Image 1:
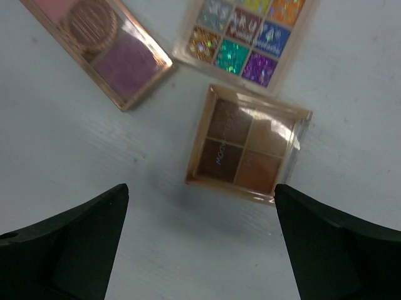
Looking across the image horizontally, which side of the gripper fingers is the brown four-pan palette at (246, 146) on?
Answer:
right
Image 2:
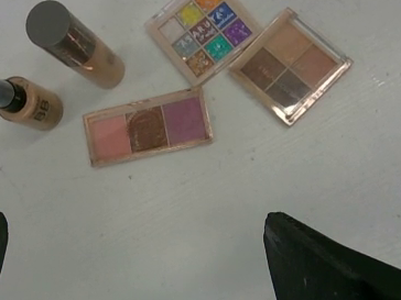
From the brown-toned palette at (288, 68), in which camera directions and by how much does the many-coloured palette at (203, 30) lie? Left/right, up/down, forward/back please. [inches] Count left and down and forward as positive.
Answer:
(2.5, -1.4, 0.7)
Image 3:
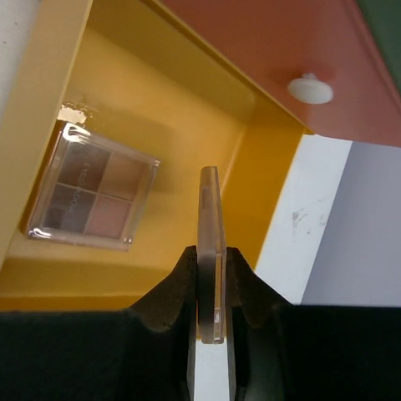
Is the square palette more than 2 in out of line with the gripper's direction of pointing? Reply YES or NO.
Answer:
YES
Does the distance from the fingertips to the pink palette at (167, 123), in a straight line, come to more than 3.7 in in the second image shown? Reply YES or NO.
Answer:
YES
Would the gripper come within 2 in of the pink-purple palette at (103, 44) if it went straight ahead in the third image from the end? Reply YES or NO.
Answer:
NO
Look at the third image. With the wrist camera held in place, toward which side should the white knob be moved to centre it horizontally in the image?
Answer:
left
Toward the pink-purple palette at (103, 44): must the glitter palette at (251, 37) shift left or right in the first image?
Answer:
left
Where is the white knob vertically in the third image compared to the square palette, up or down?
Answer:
up
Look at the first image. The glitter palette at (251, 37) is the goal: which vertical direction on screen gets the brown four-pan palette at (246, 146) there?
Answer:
up
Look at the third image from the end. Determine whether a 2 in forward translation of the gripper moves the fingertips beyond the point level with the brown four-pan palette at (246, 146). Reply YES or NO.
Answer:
YES
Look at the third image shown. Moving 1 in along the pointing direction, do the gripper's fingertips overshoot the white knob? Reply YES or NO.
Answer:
NO
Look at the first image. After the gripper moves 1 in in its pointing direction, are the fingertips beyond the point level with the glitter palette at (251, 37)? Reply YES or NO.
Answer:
NO
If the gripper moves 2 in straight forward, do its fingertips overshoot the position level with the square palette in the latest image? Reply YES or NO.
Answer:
NO
